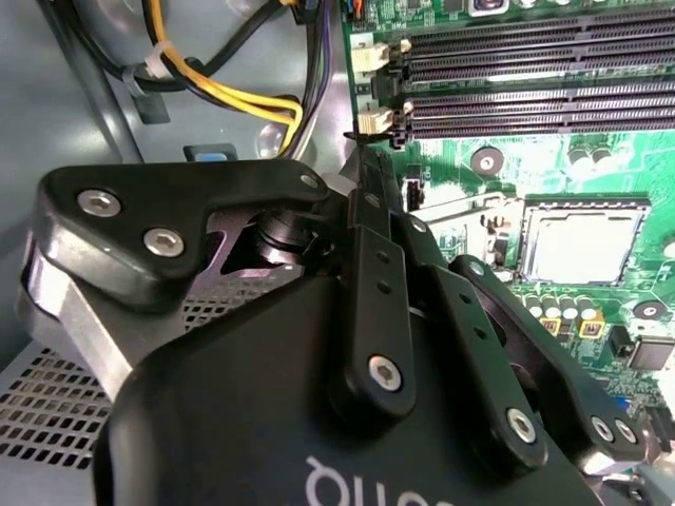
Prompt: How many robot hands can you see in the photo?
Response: Just one

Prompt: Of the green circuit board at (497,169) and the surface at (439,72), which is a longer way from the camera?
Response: the green circuit board at (497,169)

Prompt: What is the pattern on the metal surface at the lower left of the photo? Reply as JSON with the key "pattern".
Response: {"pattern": "grid of small holes"}

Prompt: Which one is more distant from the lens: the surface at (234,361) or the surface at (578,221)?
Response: the surface at (578,221)

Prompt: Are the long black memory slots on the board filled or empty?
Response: They look empty

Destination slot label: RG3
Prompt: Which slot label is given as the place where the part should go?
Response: The part should go to the slot labelled RG3.

